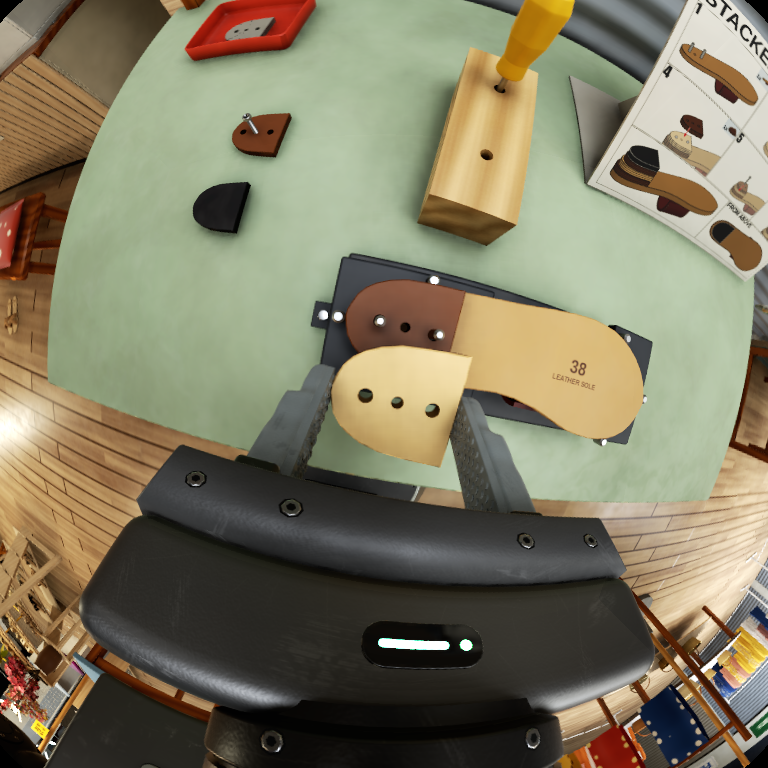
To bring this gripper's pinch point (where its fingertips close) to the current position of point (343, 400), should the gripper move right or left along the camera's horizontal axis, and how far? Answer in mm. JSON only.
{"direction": "left", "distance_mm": 23}

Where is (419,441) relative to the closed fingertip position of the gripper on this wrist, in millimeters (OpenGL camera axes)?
(12, -20, 3)

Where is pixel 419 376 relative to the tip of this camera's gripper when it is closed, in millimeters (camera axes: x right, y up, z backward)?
(11, 11, 9)

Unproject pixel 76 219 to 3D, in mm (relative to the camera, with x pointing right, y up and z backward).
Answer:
(-418, 223, -243)

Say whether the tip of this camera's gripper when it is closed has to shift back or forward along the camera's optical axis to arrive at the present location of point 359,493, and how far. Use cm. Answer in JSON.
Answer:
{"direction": "back", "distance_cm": 8.9}

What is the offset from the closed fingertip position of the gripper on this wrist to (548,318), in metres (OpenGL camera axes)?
(0.105, 0.051, -0.037)

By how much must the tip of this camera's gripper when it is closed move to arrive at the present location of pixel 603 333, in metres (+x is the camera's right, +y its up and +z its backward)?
(0.156, 0.044, -0.040)

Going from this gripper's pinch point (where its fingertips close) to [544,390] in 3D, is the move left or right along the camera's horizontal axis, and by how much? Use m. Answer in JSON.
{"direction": "right", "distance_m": 0.105}

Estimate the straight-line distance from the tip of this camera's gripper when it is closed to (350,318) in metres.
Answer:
0.056

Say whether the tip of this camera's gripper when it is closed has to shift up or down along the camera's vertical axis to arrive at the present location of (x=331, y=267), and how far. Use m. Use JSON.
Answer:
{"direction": "up", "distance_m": 0.114}

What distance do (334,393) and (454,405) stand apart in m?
0.056

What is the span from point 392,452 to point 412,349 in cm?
5.0

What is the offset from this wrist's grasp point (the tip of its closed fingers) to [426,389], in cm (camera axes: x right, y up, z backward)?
(1.5, 0.5, 0.7)

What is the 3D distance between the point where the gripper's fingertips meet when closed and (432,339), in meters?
0.057

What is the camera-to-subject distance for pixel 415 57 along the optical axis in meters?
0.228

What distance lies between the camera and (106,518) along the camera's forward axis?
123.7cm

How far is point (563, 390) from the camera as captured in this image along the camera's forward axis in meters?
0.199

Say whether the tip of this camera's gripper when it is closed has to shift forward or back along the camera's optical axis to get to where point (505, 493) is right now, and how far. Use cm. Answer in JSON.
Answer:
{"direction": "back", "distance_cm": 6.1}

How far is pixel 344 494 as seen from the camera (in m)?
0.063

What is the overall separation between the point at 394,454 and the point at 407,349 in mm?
50
